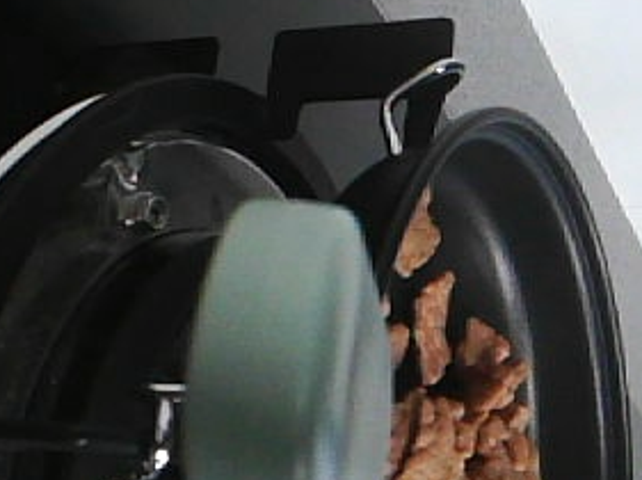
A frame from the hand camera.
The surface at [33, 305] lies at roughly 8 inches from the camera.
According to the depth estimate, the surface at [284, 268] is 4 inches from the camera.
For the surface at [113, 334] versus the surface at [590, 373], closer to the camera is the surface at [113, 334].
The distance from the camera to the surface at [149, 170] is 10 inches.
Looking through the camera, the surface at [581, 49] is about 21 inches away.
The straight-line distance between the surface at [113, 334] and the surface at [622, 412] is 6 inches.
